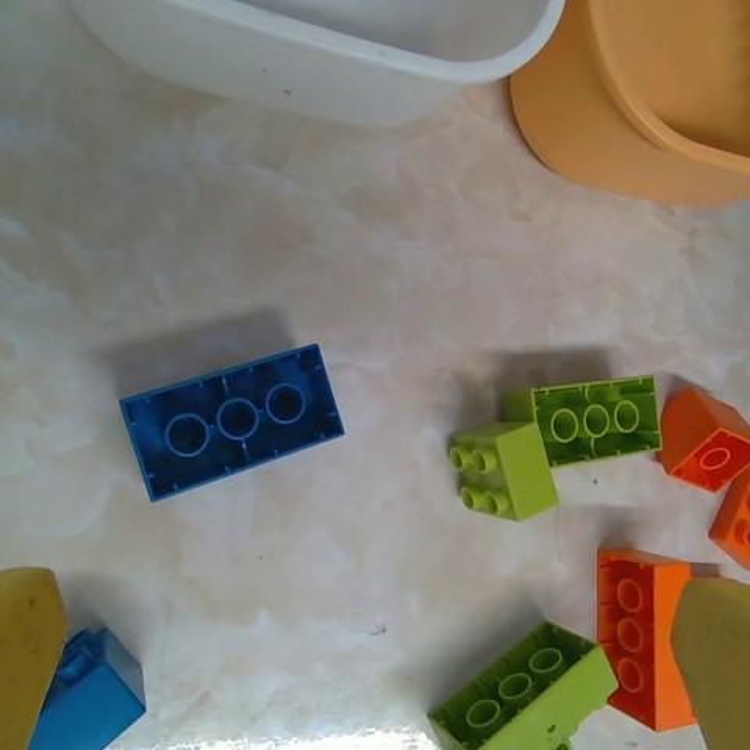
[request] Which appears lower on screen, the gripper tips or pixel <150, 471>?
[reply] The gripper tips
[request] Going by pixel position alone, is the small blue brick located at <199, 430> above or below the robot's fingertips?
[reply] Above
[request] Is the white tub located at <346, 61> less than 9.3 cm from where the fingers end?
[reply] No
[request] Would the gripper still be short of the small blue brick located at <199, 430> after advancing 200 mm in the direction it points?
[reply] No
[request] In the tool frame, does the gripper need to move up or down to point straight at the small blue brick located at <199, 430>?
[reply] Down
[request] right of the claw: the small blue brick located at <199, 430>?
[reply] No
